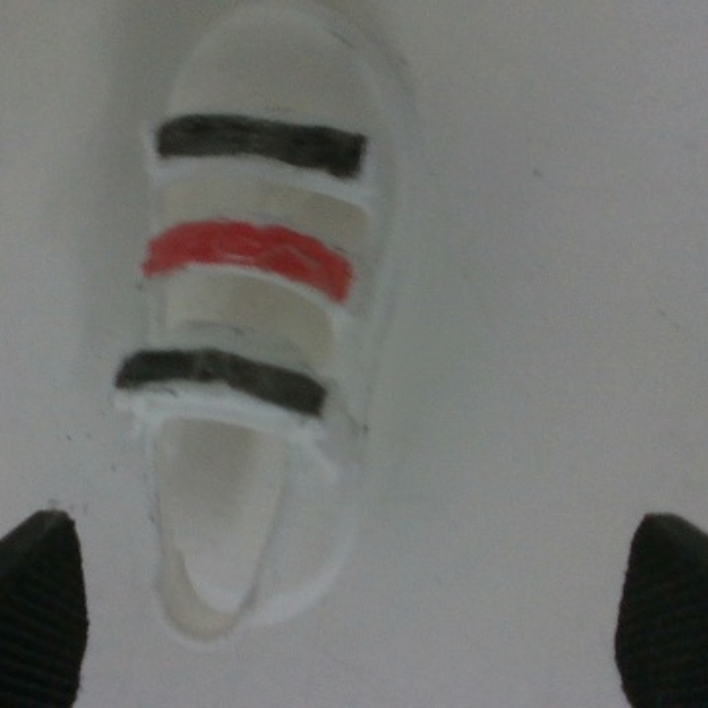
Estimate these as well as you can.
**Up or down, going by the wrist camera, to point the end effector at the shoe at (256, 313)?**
Up

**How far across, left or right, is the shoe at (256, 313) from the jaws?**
Left: 1.3 cm

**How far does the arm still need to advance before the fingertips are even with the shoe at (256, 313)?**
4.7 cm

